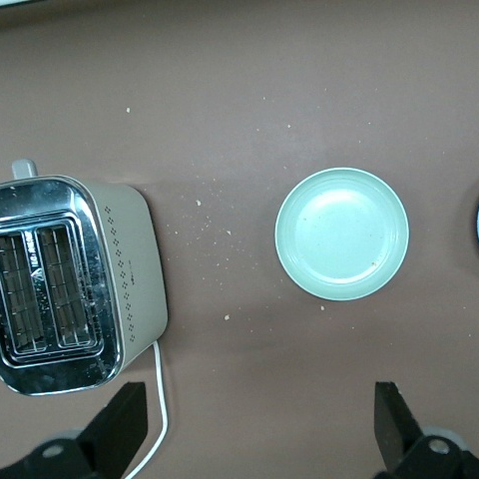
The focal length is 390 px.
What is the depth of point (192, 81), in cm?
58.8
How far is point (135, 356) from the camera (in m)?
0.485
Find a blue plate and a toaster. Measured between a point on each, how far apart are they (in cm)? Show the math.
Blue plate: pixel (341, 234), depth ≈ 59.5 cm
Toaster: pixel (62, 246), depth ≈ 45.6 cm
Offset across the image ≈ 35.1 cm
Depth offset = 59.5 − 45.6 = 13.9 cm
Total distance = √(offset across the image² + depth offset²) = √(35.1² + 13.9²) = 37.8 cm
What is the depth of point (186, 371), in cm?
62.6
